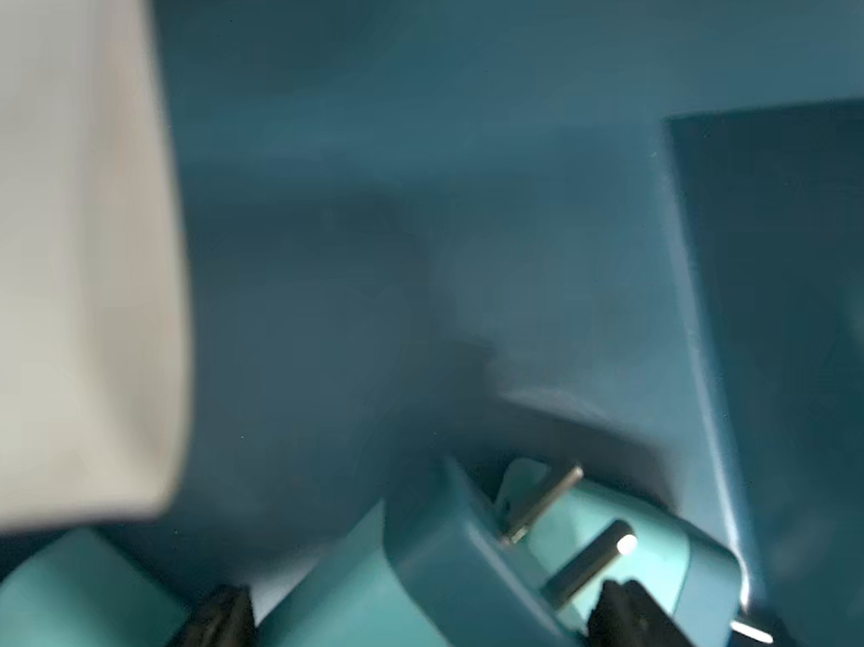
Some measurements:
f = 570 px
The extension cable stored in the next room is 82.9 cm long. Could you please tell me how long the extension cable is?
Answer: 82.9 cm
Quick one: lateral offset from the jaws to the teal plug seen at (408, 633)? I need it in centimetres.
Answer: 0.2 centimetres left
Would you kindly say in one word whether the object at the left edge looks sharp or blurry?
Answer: Blurry
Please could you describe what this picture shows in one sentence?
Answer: A close-up shows teal plugs with metal pins on a dark blue surface, with a blurred whitish object on the left and dark gripper tips at the bottom edge.
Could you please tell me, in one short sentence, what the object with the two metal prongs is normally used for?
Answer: It is normally used to connect an electrical device to a power socket.
